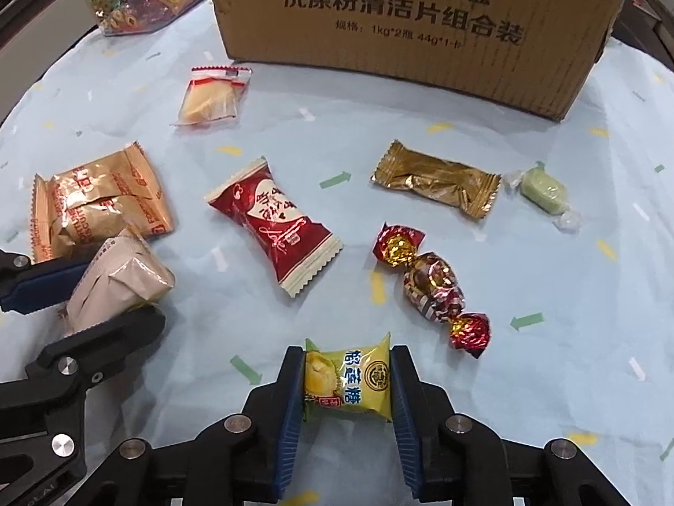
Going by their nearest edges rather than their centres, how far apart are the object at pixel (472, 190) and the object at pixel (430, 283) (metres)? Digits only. 0.022
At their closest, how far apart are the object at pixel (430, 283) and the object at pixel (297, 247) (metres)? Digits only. 0.016
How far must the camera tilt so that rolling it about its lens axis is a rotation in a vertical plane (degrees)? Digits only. 64
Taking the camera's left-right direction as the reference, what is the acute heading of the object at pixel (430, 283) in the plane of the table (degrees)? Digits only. 57
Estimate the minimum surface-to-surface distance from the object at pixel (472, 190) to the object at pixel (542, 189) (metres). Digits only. 0.014
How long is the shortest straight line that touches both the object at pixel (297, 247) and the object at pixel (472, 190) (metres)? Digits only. 0.035
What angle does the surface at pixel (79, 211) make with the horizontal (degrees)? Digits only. 34
